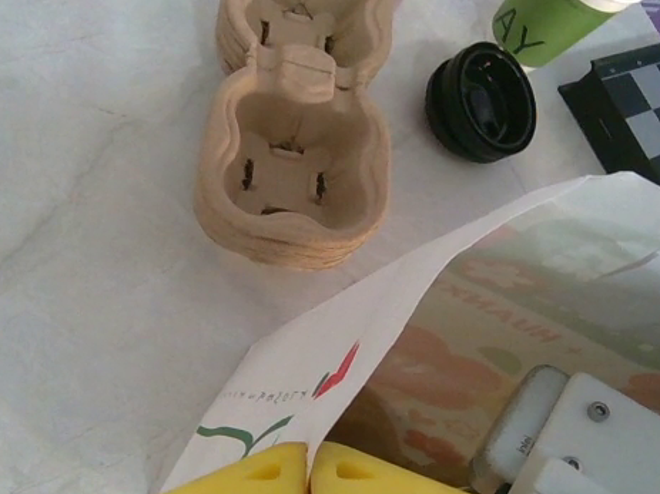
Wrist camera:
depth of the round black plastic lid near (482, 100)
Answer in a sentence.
The estimated depth of the round black plastic lid near (482, 100) from the camera is 457 millimeters.

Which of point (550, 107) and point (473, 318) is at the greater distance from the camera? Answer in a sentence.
When point (550, 107) and point (473, 318) are compared by camera distance, the farther is point (550, 107).

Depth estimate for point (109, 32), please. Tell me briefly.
The depth of point (109, 32) is 385 millimeters.

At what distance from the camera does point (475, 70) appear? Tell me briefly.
The camera depth at point (475, 70) is 448 millimeters.

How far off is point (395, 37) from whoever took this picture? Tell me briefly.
The camera sees point (395, 37) at a depth of 482 millimeters.

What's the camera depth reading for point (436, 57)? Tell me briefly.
The z-distance from the camera to point (436, 57) is 492 millimeters.

